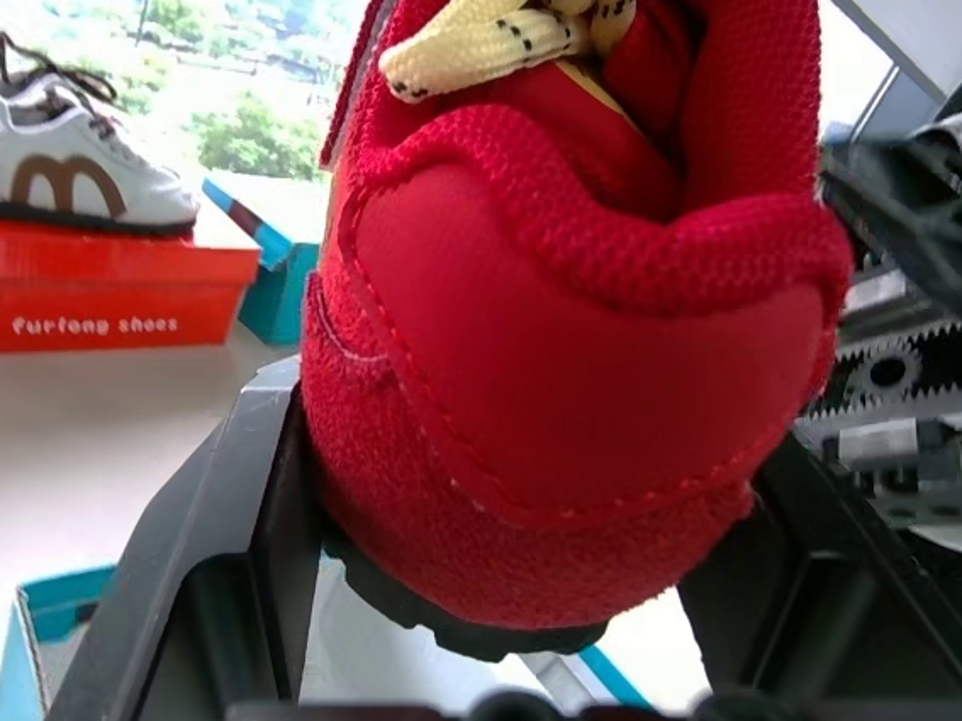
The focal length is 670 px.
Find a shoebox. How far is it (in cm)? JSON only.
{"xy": [22, 285], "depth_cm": 34.4}
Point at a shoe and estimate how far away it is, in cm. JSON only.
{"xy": [569, 336], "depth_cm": 5.5}
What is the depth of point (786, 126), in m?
0.063
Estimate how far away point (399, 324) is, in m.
0.062
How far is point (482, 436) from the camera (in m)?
0.059
